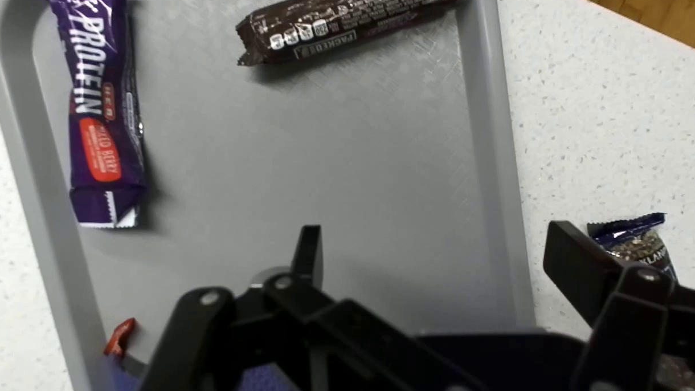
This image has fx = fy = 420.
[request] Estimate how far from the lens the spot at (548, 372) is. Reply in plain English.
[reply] I'd say 8.0 cm.
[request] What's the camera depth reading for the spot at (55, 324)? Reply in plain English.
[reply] The camera is 27.1 cm from the spot at (55, 324).
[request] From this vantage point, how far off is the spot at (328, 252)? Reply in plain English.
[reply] Depth: 27.7 cm.
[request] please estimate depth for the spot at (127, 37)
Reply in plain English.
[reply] About 25.4 cm from the camera.
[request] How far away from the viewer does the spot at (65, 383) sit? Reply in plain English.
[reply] It's 29.8 cm away.
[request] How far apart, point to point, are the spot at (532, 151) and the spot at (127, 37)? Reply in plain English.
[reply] They're about 26.2 cm apart.
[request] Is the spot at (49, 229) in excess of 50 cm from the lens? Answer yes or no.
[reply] no
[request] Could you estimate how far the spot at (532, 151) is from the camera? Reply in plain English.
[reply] I'd estimate 26.7 cm.
